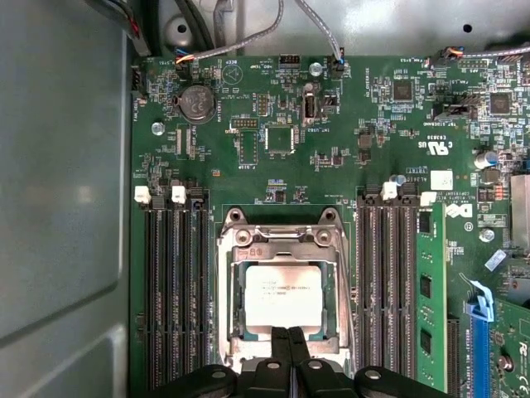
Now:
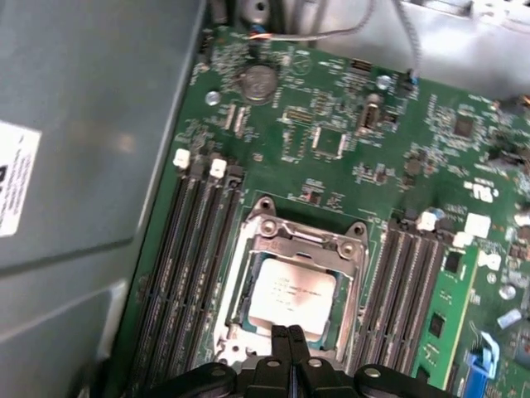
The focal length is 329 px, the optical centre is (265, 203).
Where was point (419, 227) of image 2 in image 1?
[385, 198]
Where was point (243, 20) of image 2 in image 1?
[169, 45]
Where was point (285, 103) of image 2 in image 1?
[228, 114]
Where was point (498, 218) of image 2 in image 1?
[459, 168]
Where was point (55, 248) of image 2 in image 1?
[29, 316]
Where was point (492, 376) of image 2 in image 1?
[491, 320]
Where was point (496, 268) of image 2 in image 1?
[470, 215]
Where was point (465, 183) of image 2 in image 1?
[419, 143]
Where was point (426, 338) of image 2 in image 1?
[421, 301]
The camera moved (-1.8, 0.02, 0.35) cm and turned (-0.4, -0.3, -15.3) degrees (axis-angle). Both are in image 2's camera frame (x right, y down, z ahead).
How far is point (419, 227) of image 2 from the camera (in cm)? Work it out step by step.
Match in image 1: (385, 198)
Lens distortion: small
Without the rotation = (385, 198) rotated by (0.4, 0.3, 15.3) degrees = (384, 228)
Disparity in x = 384 - 419 = -35 px
Pixels from centre = 384 - 265 = 119 px
Depth = (focal length × move right - pixels from centre × move ahead) / disparity = (329 × (-1.8) - 119 × 0.35) / (-35) = (-592.2 - 41.65) / (-35) = -633.85 / (-35) = 18.1 cm
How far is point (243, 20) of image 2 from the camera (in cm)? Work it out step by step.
Match in image 1: (169, 45)
Lens distortion: small
Without the rotation = (169, 45) rotated by (0.4, 0.3, 15.3) degrees = (216, 23)
Disparity in x = 216 - 243 = -27 px
Pixels from centre = 216 - 265 = -49 px
Depth = (focal length × move right - pixels from centre × move ahead) / disparity = (329 × (-1.8) - (-49) × 0.35) / (-27) = (-592.2 - (-17.15)) / (-27) = -575.05 / (-27) = 21.3 cm
